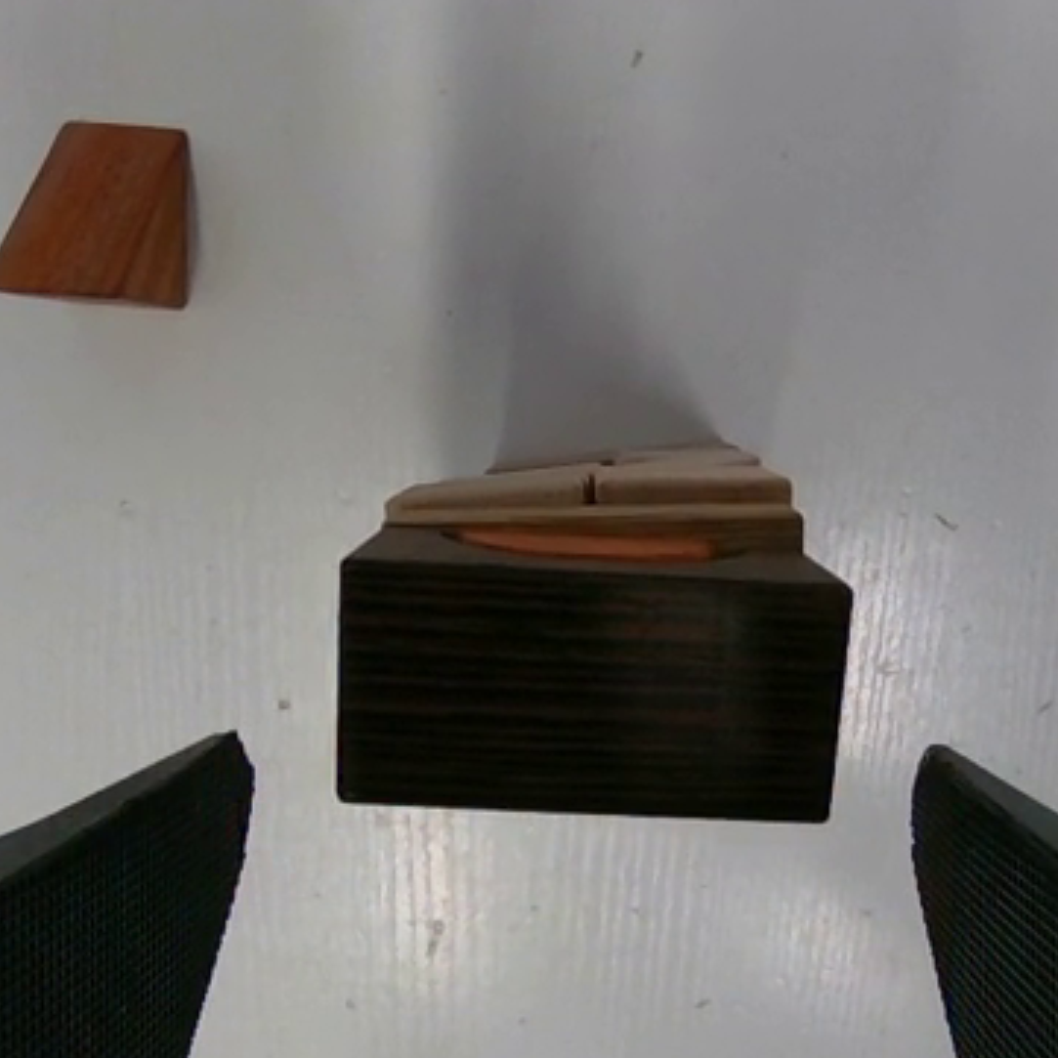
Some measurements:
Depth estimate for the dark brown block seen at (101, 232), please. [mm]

It's roughly 251 millimetres from the lens.

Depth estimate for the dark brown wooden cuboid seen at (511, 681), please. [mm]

It's roughly 135 millimetres from the lens.

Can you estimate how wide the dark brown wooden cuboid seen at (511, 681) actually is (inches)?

That'd be about 1.2 inches.

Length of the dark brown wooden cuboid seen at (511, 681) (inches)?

Around 2.3 inches long.

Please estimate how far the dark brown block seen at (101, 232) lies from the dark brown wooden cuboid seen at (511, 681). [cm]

18.0 centimetres or so.

